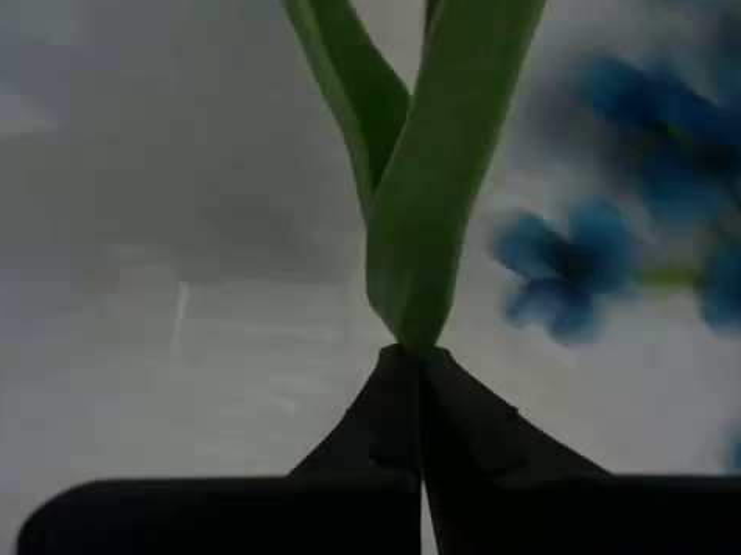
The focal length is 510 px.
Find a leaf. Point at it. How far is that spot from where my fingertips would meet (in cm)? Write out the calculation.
Where the fingertips would meet: pixel (418, 368), depth ≈ 11.0 cm
Leaf: pixel (481, 25), depth ≈ 8.8 cm
Forward = object depth - fingertip depth = 8.8 - 11.0 = -2.2 cm
Right of the fingertips ≈ 0.9 cm
Down from the fingertips ≈ -6.4 cm
Total distance = √(forward² + right² + down²) = √((-2.2)² + 0.9² + (-6.4)²) = 6.8 cm
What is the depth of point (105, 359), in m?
0.123
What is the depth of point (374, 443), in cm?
6.3
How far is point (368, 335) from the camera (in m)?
0.144
